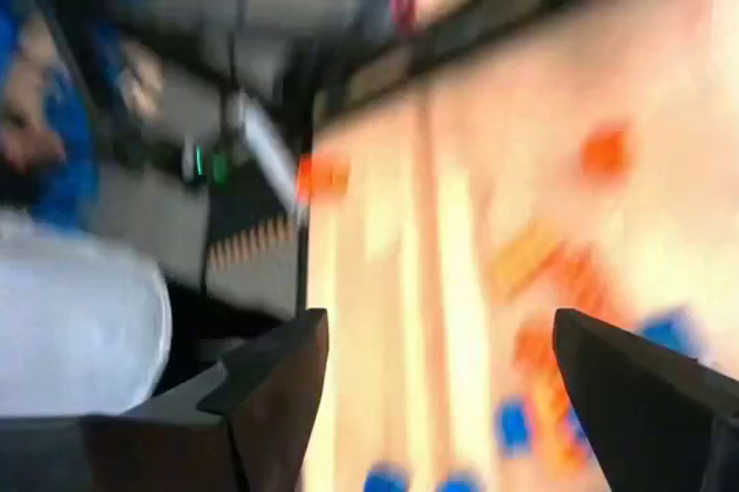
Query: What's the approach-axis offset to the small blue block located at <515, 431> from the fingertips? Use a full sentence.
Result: For the fingertips to be even with the small blue block located at <515, 431>, the arm must advance 18.0 cm.
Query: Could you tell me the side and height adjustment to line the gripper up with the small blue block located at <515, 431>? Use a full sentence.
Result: The end effector points straight at the small blue block located at <515, 431> after shifting 7.3 cm right and 20.2 cm down.
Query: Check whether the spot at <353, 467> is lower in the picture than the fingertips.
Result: Yes.
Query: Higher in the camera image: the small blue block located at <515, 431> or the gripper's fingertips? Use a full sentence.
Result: In the camera image, the gripper's fingertips appear higher than the small blue block located at <515, 431>.
